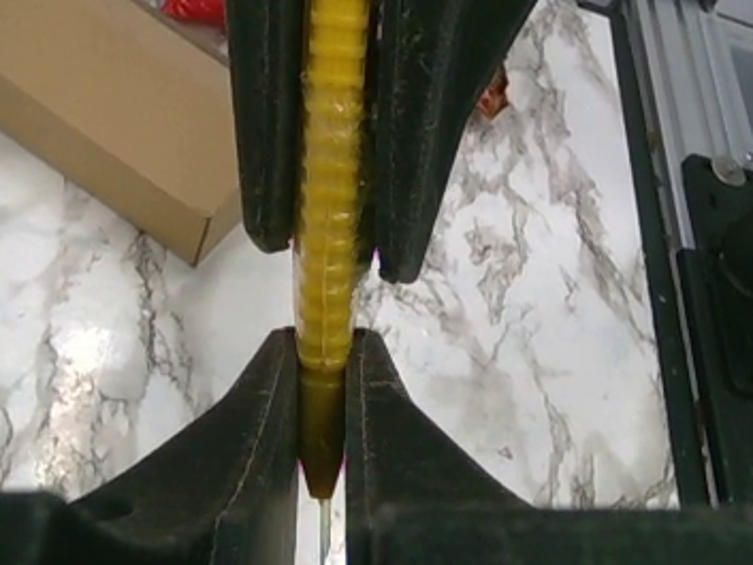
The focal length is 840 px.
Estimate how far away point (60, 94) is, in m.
0.42
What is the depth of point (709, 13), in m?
0.77
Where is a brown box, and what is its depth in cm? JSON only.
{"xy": [50, 52], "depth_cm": 43.5}
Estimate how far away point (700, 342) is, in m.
0.54
